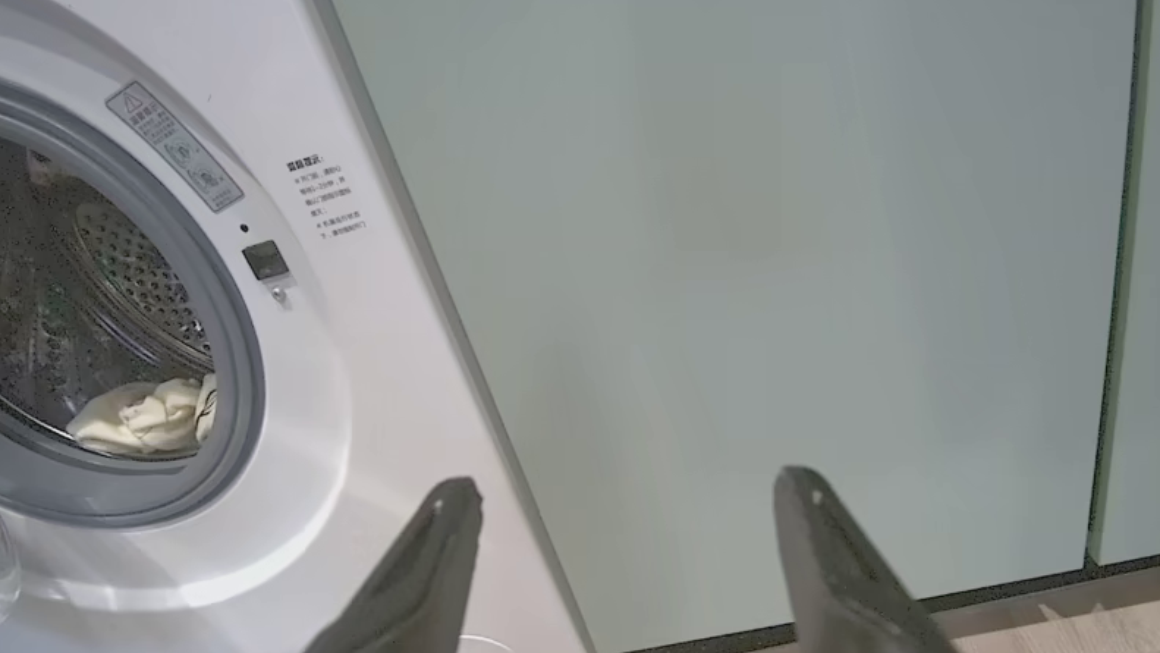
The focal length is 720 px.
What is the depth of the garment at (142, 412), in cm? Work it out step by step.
Real size ≈ 6.3 cm
Endpoints: (139, 384), (147, 454)
Size in the image = sqrt((147 - 139)^2 + (454 - 384)^2) = 70 px
Depth = focal length * real size / size in the image = 720 * 6.3 / 70 = 64.8 cm
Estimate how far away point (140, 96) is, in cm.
40.1
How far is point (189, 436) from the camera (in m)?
0.62
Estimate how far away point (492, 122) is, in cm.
39.6
